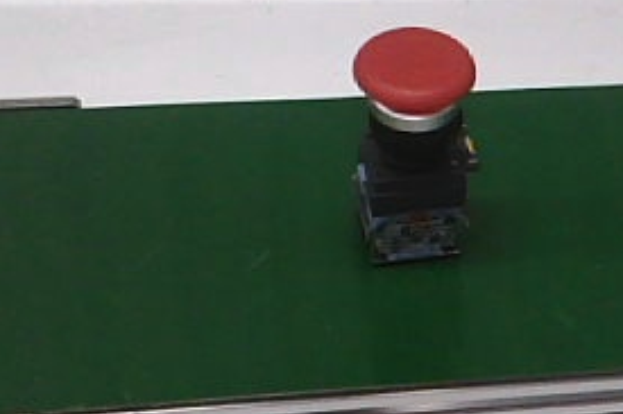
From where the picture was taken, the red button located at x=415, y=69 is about 348mm away.
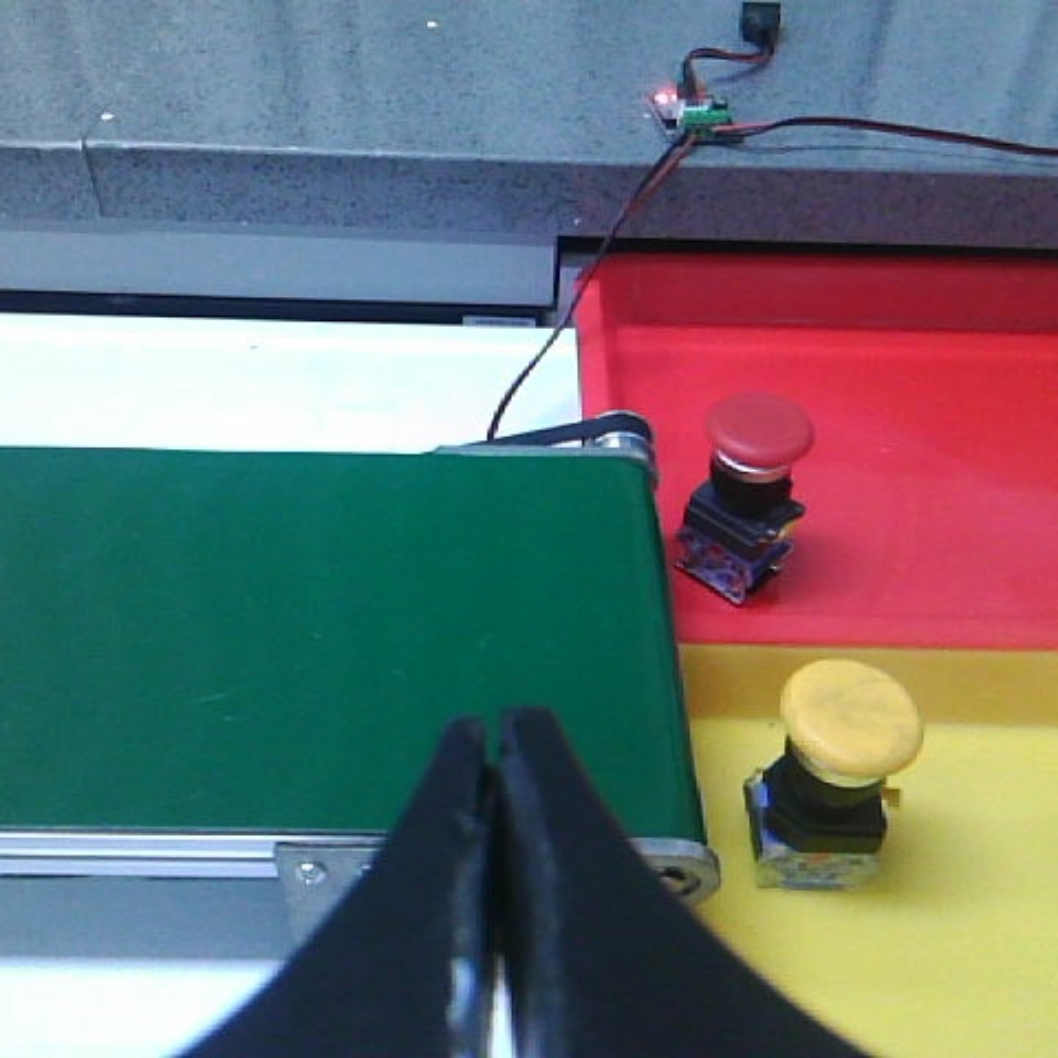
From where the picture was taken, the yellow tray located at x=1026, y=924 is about 331mm away.
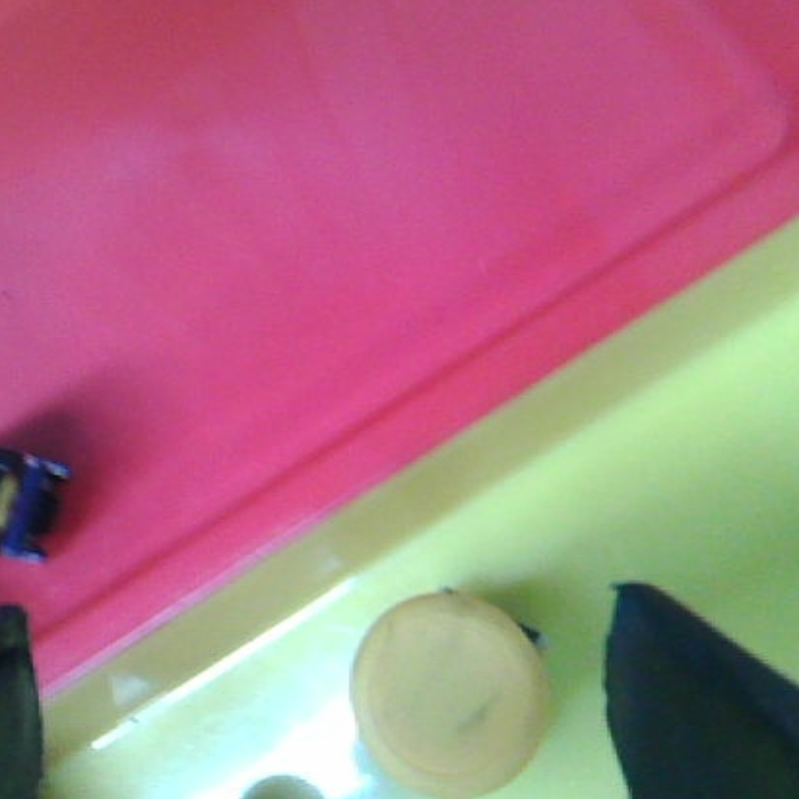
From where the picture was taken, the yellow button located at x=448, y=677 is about 183mm away.
